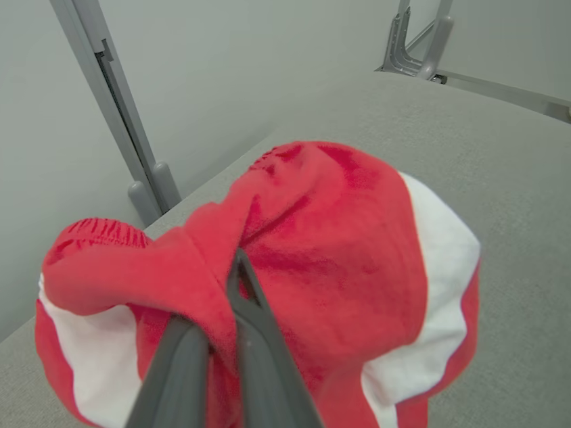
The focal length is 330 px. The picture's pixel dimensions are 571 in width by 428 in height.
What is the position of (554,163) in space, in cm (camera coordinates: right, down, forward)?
(33.5, -6.3, 46.7)

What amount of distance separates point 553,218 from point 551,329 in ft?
0.46

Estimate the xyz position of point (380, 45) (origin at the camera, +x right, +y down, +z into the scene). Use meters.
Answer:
(0.313, -0.562, 1.163)

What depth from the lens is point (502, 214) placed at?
0.41 meters

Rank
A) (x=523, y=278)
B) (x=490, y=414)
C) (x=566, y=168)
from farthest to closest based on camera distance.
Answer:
(x=566, y=168), (x=523, y=278), (x=490, y=414)

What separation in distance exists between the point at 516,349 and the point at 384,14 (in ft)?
3.50

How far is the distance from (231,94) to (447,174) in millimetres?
460

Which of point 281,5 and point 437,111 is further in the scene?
point 281,5

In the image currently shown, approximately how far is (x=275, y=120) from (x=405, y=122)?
0.45 m

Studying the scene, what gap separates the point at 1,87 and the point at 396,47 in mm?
1192

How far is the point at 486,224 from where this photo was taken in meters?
0.40

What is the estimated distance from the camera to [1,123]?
1.185 feet

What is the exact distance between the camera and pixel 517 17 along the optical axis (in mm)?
884

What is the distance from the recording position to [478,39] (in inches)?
39.13

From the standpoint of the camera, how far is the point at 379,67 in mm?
1250

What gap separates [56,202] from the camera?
1.615 ft

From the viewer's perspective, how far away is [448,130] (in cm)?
51.8

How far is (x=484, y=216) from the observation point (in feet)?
1.35

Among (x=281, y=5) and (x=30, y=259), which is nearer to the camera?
(x=30, y=259)

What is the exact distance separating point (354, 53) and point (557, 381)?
38.72 inches

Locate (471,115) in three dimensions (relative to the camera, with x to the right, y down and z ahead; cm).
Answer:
(27.5, -14.8, 54.2)

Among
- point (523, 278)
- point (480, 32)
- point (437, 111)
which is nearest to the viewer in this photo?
point (523, 278)

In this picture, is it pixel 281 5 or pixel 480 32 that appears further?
pixel 480 32
